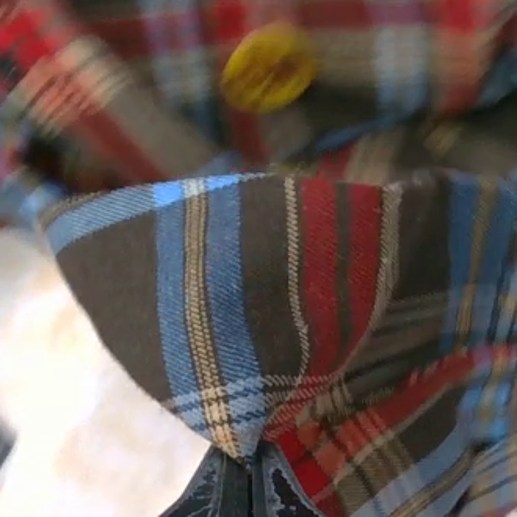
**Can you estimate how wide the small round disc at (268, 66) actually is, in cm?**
5.1 centimeters

